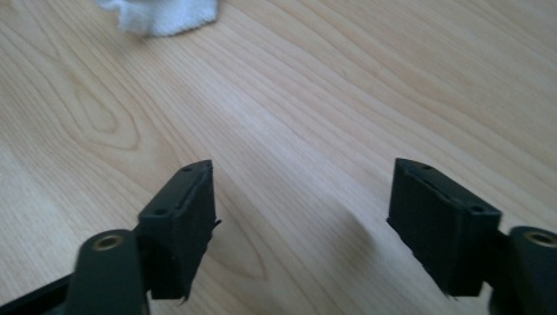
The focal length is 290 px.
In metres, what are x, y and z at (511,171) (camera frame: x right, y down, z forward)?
(0.112, 0.007, 0.135)

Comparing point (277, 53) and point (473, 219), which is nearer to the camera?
point (473, 219)

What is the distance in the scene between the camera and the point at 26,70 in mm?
137

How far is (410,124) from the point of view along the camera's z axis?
0.142 metres

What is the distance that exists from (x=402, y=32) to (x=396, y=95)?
52mm

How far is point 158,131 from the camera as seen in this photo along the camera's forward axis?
0.127 metres

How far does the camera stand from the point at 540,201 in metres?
0.129

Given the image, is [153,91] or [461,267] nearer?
[461,267]

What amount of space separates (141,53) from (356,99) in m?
0.114

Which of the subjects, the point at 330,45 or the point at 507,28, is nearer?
the point at 330,45

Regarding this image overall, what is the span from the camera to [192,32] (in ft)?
0.516

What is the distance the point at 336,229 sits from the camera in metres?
0.115

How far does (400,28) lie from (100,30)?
17.2 centimetres

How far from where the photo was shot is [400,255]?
11.2 cm

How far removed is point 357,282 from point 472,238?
5.3cm

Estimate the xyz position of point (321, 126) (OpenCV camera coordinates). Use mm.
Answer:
(21, -15, 137)

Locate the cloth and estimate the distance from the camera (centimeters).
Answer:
(163, 16), 15.9 centimeters

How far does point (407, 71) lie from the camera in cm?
15.9
